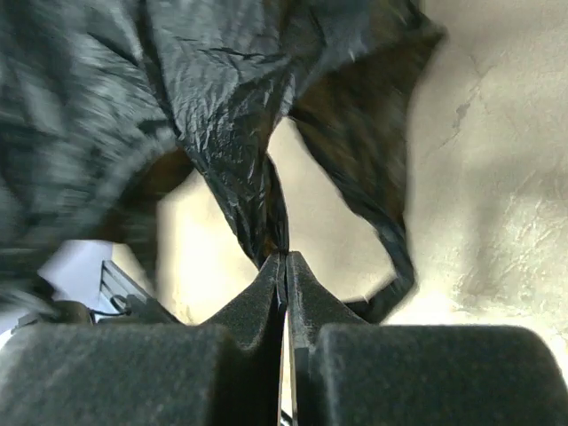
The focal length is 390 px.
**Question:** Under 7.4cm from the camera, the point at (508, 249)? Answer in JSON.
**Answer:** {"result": false}

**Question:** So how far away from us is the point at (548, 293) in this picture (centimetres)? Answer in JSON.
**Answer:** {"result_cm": 16.9}

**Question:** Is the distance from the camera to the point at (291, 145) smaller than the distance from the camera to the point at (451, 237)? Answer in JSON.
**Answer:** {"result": false}

